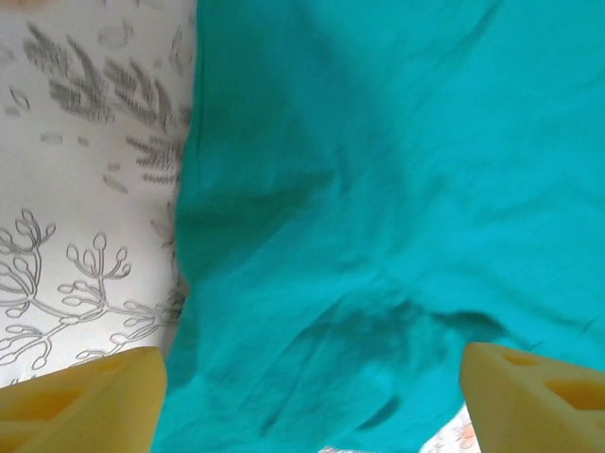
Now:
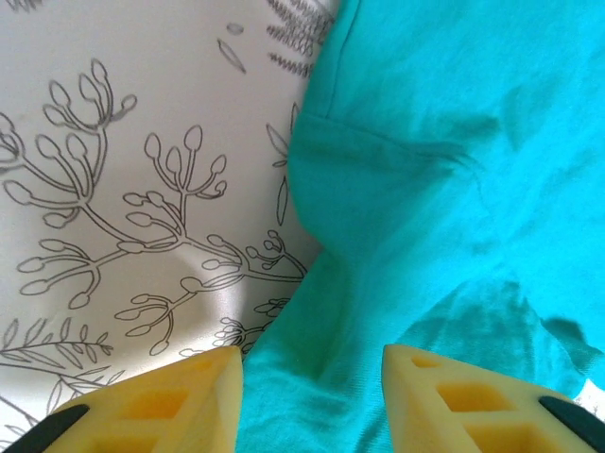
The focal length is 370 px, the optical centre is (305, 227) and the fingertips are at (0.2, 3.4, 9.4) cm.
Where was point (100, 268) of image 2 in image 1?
[50, 338]
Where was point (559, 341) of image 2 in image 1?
[456, 330]
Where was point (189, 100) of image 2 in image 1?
[91, 218]
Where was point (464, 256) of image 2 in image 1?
[332, 274]
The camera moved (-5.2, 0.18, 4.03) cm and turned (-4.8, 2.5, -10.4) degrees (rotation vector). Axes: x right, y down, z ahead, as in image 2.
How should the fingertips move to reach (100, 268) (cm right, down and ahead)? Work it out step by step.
In image 1: (50, 338)
Lens distortion: small
Corrected for the turn = (50, 338) rotated by (4.8, -2.5, 10.4) degrees = (16, 259)
Shift in x = 16 - 100 = -84 px
Pixels from centre = 16 - 305 = -289 px
Depth = (focal length * move right - pixels from centre * move ahead) / shift = (370 * (-5.2) - (-289) * 4.03) / (-84) = (-1924 - (-1164.67)) / (-84) = -759.33 / (-84) = 9.0 cm
Right of the camera = (x - centre x) * depth / focal length = (100 - 305) * 9.0 / 370 = -5.0 cm
Down from the camera = (y - centre y) * depth / focal length = (268 - 227) * 9.0 / 370 = 1.0 cm
From the fingertips = (right, down, depth) - fingertips = (-5.0, 1.0, 9.0) - (0.2, 3.4, 9.4) = (-5.2, -2.4, -0.4) cm
Is that point where the fingertips would close? no
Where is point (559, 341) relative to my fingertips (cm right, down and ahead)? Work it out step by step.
In image 1: (456, 330)
Lens distortion: small
Corrected for the turn = (456, 330) rotated by (4.8, -2.5, 10.4) degrees = (417, 319)
Shift in x = 417 - 559 = -142 px
Pixels from centre = 417 - 305 = 112 px
Depth = (focal length * move right - pixels from centre * move ahead) / shift = (370 * (-5.2) - 112 * 4.03) / (-142) = (-1924 - 451.36) / (-142) = -2375.36 / (-142) = 16.7 cm
Right of the camera = (x - centre x) * depth / focal length = (559 - 305) * 16.7 / 370 = 11.5 cm
Down from the camera = (y - centre y) * depth / focal length = (341 - 227) * 16.7 / 370 = 5.1 cm
From the fingertips = (right, down, depth) - fingertips = (11.5, 5.1, 16.7) - (0.2, 3.4, 9.4) = (11.3, 1.7, 7.3) cm
Is that point where the fingertips would close? no
